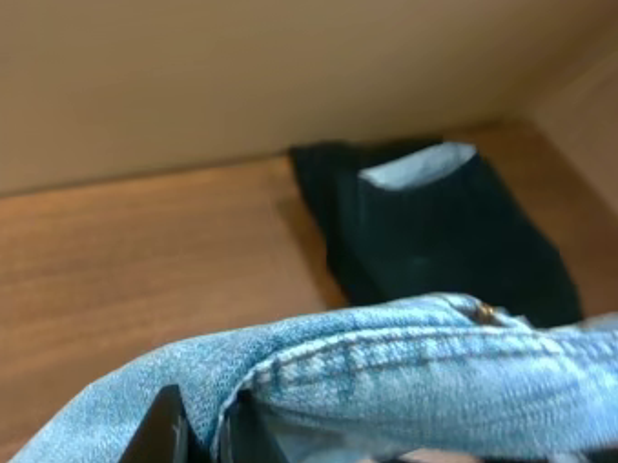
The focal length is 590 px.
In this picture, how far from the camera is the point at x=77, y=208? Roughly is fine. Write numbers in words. fifty-six centimetres
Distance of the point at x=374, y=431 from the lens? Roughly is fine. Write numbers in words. eleven centimetres
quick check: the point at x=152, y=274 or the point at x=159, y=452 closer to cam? the point at x=159, y=452
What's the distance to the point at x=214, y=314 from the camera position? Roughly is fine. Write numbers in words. fifty-six centimetres
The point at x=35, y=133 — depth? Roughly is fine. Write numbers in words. forty-eight centimetres
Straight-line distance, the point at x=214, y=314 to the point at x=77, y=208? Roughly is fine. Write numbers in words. seventeen centimetres
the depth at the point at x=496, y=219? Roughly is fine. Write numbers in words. seventy-one centimetres
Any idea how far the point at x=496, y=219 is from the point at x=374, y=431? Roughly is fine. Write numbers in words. sixty-four centimetres
